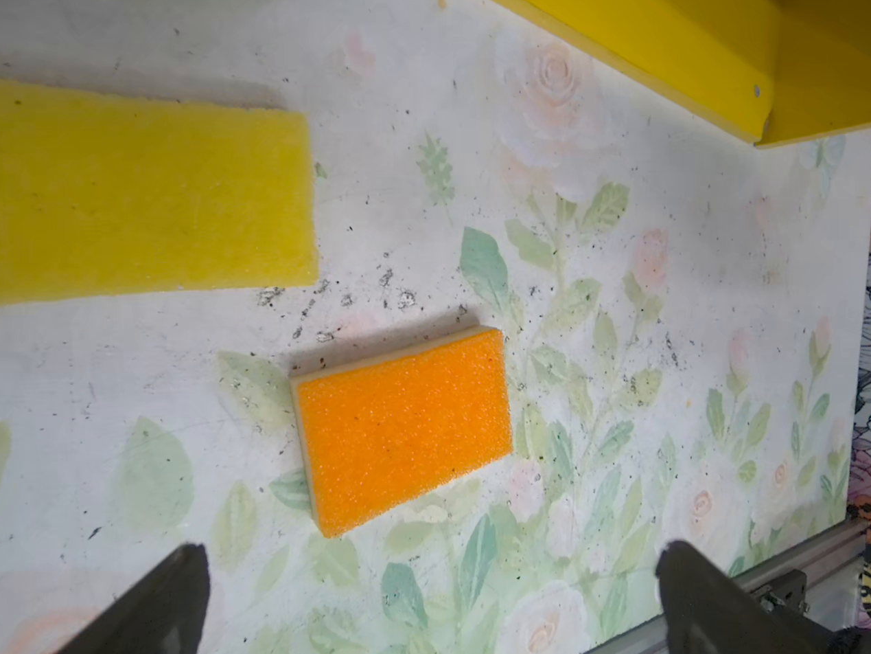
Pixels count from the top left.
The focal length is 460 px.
To move the yellow sponge located at column 112, row 196 away from the middle of the image, do I slide it right or left? Left.
With image rows numbered from the top starting at zero, is the row number of the orange sponge located at column 405, row 419 smaller than that of the yellow sponge located at column 112, row 196? No.
Cutting the photo along a vertical line between the orange sponge located at column 405, row 419 and the yellow sponge located at column 112, row 196, which half, left or right, would the orange sponge located at column 405, row 419 end up in? Right.
